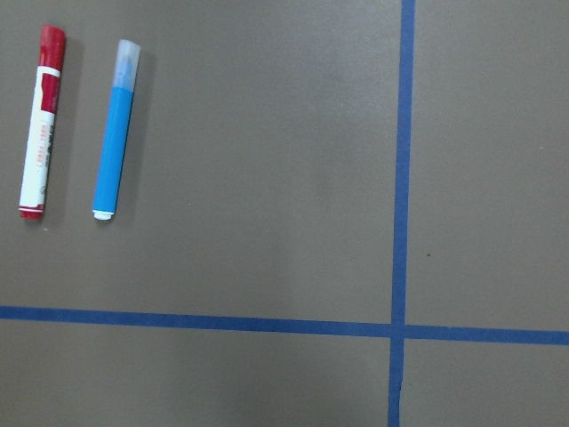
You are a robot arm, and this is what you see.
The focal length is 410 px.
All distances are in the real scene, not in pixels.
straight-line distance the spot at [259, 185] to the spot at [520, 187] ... 19.4 centimeters.
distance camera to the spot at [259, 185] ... 30.9 centimeters.
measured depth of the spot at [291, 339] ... 30.5 centimeters.
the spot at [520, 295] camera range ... 30.1 centimeters.
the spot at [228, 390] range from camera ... 30.5 centimeters.
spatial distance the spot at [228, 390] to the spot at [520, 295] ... 22.6 centimeters.
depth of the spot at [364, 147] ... 30.8 centimeters.
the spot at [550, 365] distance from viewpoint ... 29.8 centimeters.
